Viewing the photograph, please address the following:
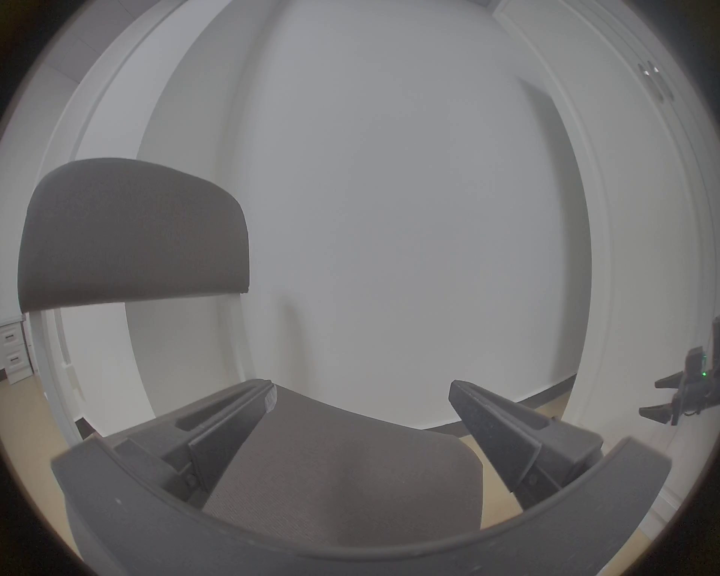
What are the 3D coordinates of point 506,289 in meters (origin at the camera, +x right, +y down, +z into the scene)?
(0.466, 0.002, 0.532)

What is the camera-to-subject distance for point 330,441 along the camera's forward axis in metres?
0.174

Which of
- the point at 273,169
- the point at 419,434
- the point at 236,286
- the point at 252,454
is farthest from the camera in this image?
the point at 273,169

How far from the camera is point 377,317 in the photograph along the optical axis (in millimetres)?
512

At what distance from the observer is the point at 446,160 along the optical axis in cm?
48.4

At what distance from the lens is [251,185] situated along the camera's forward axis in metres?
0.458

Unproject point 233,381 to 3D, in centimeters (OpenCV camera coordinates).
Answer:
(-40.2, 29.0, 50.5)

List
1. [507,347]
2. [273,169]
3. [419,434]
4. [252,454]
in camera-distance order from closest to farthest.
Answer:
1. [252,454]
2. [419,434]
3. [273,169]
4. [507,347]

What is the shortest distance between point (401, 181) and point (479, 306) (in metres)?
0.430

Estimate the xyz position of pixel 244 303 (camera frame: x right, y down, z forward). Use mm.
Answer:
(-321, 39, 486)

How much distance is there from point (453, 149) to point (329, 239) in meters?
0.474

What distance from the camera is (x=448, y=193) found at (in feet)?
1.621

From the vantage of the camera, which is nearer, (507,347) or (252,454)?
(252,454)

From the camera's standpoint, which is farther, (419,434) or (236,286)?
(236,286)

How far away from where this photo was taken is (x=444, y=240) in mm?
506

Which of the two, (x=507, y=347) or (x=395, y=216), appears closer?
(x=395, y=216)

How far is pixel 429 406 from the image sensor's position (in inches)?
21.61

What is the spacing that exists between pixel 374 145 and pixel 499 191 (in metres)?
0.423

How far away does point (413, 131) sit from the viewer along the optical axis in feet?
1.542

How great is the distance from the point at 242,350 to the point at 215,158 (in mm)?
557

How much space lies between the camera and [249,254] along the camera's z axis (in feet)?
1.560

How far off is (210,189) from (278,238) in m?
0.226

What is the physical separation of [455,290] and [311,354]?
0.445 metres
